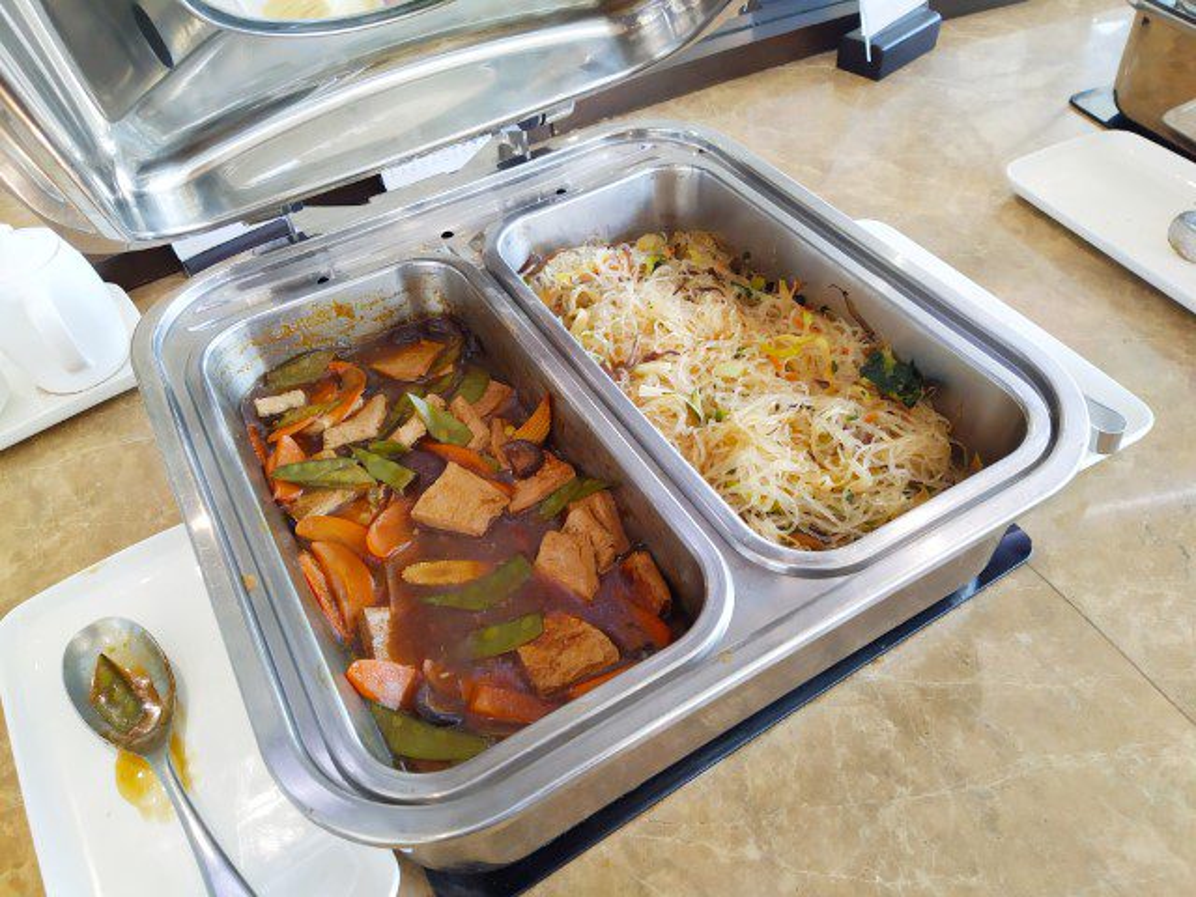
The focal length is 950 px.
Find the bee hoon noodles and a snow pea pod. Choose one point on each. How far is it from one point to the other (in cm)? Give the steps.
Bee hoon noodles: pixel (755, 385), depth ≈ 63.2 cm
Snow pea pod: pixel (425, 737), depth ≈ 47.9 cm
Gap in the image plane ≈ 26.8 cm
Depth gap = 63.2 − 47.9 = 15.3 cm
Straight-line distance = √(gap in the image plane² + depth gap²) = √(26.8² + 15.3²) = 30.9 cm
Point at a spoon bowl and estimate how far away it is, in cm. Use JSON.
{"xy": [128, 658], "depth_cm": 54.3}
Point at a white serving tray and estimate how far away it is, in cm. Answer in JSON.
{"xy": [1023, 326], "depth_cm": 67.5}
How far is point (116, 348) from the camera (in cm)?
73.2
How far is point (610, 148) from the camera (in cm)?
75.0
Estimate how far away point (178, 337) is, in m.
0.633
